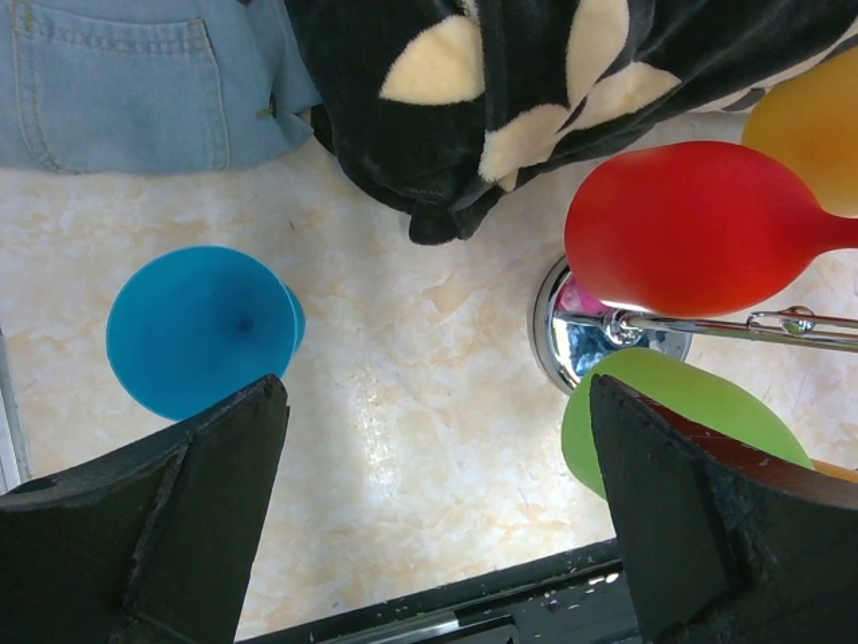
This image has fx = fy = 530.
remaining stroke from the jaw tips to the blue cloth at [124, 86] = 26.0 cm
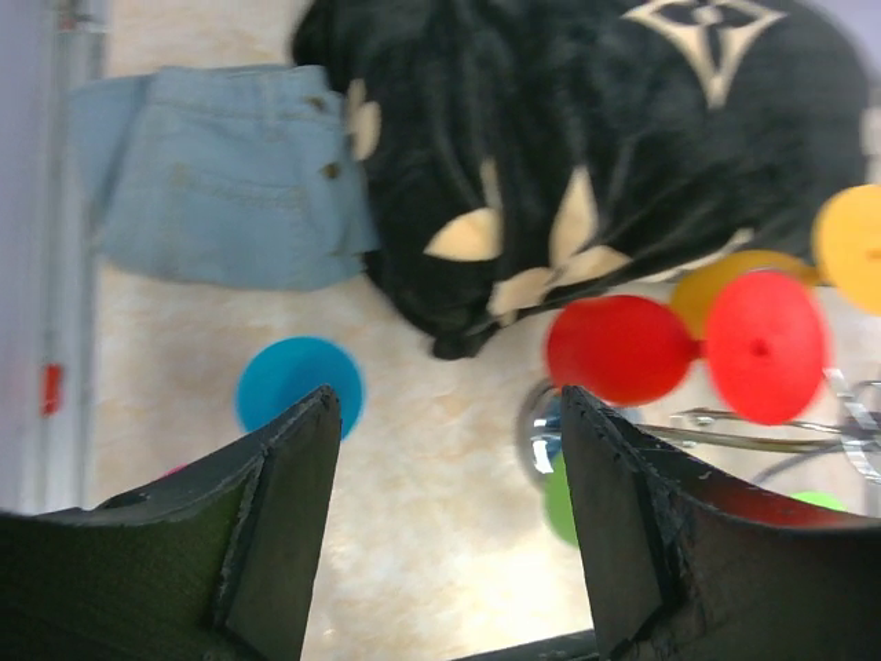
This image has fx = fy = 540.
remaining stroke from the jaw tips to the blue cloth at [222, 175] = 34.0 cm
